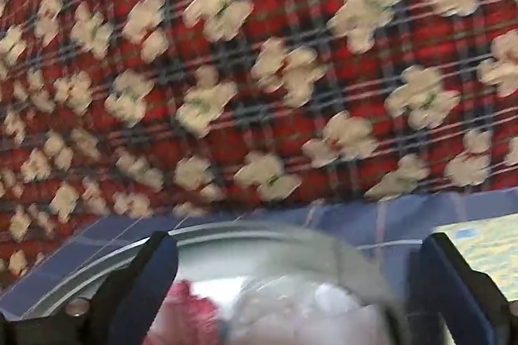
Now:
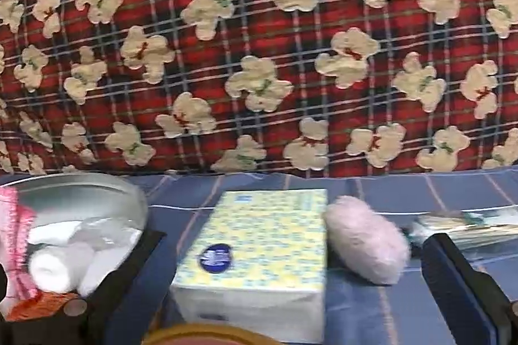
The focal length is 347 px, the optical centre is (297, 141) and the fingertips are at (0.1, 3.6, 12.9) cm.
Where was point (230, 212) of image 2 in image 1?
[464, 253]
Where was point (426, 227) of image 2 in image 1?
out of view
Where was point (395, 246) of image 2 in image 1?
out of view
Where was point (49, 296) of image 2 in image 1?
out of view
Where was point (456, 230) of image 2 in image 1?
out of view
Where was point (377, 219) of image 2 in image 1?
out of view
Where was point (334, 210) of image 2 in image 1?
out of view
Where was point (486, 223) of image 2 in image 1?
out of view
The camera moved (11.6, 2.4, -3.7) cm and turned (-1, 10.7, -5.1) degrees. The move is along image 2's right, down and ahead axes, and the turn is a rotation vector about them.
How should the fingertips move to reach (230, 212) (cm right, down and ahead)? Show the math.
Same point in image 1: (464, 253)
Lens distortion: too large to triangulate
Depth: about 26.0 cm
Right of the camera: about -5.2 cm
Down from the camera: about 5.4 cm
From the fingertips = (right, down, depth) - fingertips = (-5.2, 5.4, 26.0) - (0.1, 3.6, 12.9) = (-5.3, 1.8, 13.1) cm
Between the fingers? no
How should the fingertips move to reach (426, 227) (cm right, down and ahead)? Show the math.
Same point in image 1: out of view, so can't triangulate
Depth: about 25.8 cm
Right of the camera: about 10.3 cm
Down from the camera: about 6.9 cm
From the fingertips = (right, down, depth) - fingertips = (10.3, 6.9, 25.8) - (0.1, 3.6, 12.9) = (10.2, 3.3, 12.9) cm
Between the fingers? no
